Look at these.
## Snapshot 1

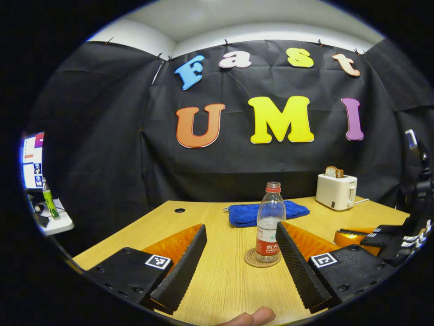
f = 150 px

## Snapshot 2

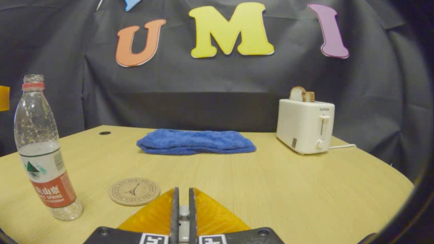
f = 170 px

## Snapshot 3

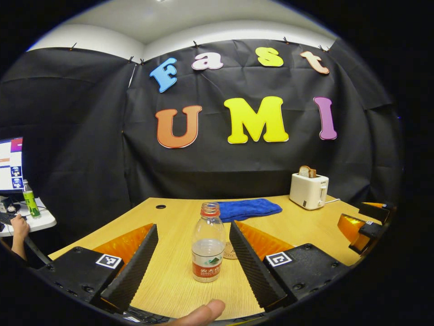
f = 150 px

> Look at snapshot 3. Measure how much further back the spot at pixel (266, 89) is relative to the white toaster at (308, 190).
The spot at pixel (266, 89) is more remote from the camera than the white toaster at (308, 190) by 17.9 cm.
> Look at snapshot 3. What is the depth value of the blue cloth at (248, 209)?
From where the picture was taken, the blue cloth at (248, 209) is about 54.7 cm away.
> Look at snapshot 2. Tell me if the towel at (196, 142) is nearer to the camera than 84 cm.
Yes
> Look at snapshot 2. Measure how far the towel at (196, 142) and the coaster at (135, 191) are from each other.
Straight-line distance, the towel at (196, 142) to the coaster at (135, 191): 26.1 cm.
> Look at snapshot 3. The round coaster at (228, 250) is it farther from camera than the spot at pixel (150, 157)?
No
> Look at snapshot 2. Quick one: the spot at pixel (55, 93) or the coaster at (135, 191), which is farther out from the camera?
Out of the coaster at (135, 191) and the spot at pixel (55, 93), the one further from the camera is the spot at pixel (55, 93).
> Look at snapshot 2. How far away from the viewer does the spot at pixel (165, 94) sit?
The spot at pixel (165, 94) lies at roughly 68.8 cm from the camera.
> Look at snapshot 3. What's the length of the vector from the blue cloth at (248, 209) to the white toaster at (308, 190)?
The Euclidean distance from the blue cloth at (248, 209) to the white toaster at (308, 190) measures 28.5 cm.
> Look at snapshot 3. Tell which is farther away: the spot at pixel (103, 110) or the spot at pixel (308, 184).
When the spot at pixel (103, 110) and the spot at pixel (308, 184) are compared by camera distance, the farther is the spot at pixel (103, 110).
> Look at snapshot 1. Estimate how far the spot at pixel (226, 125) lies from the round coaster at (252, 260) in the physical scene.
The round coaster at (252, 260) and the spot at pixel (226, 125) are 67.7 cm apart.
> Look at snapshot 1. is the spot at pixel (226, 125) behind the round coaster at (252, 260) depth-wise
Yes
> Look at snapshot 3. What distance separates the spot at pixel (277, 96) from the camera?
Along the camera's viewing axis, the spot at pixel (277, 96) is 70.3 cm out.
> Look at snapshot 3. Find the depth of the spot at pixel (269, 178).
From the lens, the spot at pixel (269, 178) is about 72.6 cm away.
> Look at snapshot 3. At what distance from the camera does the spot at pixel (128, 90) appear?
The photo places the spot at pixel (128, 90) at a depth of 80.3 cm.
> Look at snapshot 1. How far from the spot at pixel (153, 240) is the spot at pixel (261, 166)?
The straight-line distance between the spot at pixel (261, 166) and the spot at pixel (153, 240) is 57.7 cm.
